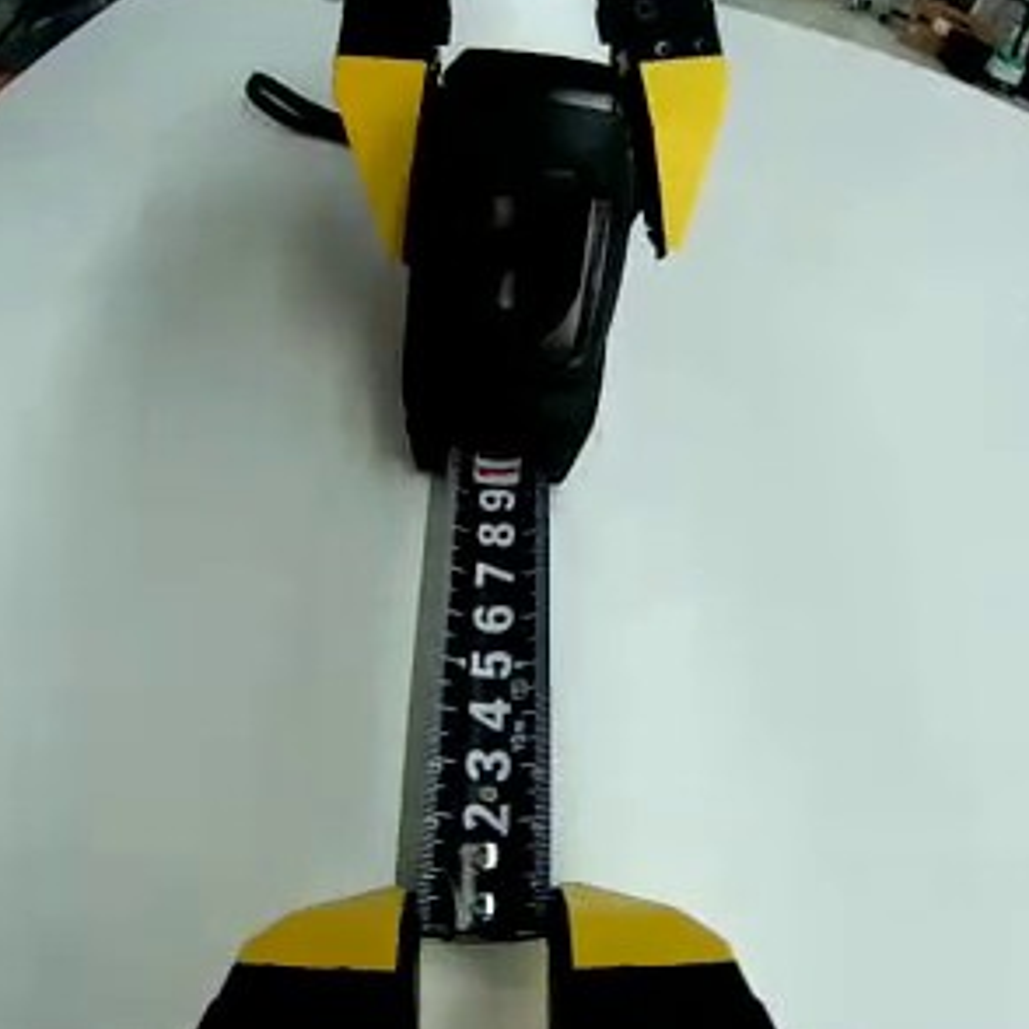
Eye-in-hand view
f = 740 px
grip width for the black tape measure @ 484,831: 0.8 in
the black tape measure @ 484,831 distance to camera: 4.7 in
